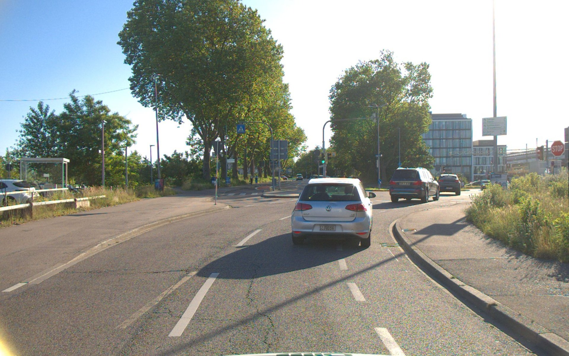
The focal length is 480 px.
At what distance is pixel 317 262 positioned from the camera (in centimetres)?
862

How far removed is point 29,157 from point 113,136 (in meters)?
5.42

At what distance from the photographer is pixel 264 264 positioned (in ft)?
27.2

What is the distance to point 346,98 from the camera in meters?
73.3

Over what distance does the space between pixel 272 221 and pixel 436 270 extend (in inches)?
336

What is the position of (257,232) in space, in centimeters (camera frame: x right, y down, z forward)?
(-83, 146, 1285)

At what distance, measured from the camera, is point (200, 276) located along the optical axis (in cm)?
739

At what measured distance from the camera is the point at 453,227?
12.6 meters

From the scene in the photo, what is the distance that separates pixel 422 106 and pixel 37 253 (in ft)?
237

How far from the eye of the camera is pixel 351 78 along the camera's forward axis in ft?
253

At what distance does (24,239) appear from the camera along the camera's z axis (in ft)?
37.8

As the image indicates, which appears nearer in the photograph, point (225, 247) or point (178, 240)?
point (225, 247)

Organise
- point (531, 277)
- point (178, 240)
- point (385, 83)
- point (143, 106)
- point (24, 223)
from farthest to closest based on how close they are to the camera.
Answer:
point (385, 83) > point (143, 106) > point (24, 223) > point (178, 240) > point (531, 277)

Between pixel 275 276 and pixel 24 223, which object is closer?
pixel 275 276

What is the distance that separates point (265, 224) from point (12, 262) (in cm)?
752

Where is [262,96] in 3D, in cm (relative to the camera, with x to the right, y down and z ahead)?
(-373, -1028, 6590)

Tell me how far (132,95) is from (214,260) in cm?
5634

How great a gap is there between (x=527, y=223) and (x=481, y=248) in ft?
6.19

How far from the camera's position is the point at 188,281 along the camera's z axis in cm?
703

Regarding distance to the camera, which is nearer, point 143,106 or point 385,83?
point 143,106

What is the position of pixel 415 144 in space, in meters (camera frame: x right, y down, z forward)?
(20.55, -4.85, 78.15)

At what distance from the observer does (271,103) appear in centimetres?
6572

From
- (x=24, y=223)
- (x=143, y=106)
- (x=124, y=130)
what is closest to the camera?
(x=24, y=223)
